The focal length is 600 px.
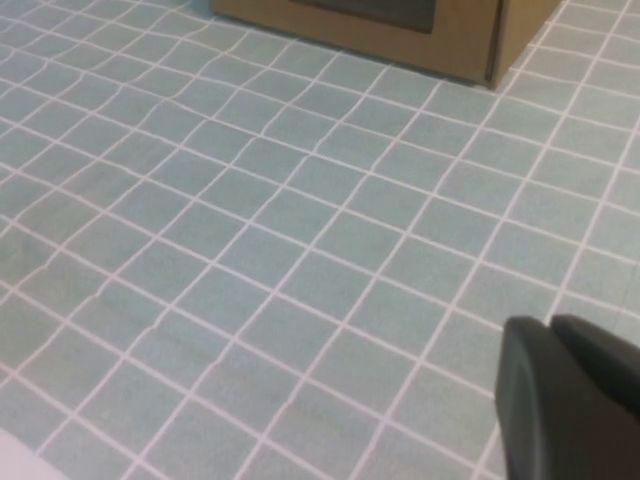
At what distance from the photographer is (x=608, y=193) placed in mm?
395

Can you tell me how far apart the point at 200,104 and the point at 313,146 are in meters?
0.11

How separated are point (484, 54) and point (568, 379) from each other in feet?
1.41

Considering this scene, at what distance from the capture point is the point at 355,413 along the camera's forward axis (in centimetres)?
30.7

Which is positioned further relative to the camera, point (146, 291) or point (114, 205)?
point (114, 205)

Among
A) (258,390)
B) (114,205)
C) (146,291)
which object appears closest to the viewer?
(258,390)

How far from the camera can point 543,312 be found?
13.32 inches

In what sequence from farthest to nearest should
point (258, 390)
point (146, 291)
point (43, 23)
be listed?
point (43, 23) > point (146, 291) > point (258, 390)

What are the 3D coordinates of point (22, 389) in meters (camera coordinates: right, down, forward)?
(-0.158, 0.078, 0.333)

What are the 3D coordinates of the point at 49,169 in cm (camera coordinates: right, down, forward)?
(-19.8, -5.9, 46.0)

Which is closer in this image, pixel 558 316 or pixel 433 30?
pixel 558 316

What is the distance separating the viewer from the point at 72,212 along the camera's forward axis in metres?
0.42

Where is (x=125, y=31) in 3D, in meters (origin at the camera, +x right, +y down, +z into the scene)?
(-0.181, -0.210, 0.592)

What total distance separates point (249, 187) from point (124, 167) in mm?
101

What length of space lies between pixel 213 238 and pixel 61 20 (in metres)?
0.37

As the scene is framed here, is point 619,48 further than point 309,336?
Yes

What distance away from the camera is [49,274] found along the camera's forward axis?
38.8 centimetres

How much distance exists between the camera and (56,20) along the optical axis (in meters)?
0.62

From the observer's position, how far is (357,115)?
47.3 cm

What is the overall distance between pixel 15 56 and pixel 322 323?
1.428 ft

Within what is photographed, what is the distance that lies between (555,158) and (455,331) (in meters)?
0.16

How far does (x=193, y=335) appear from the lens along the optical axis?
1.138 feet

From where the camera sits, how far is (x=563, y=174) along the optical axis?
41.1 centimetres
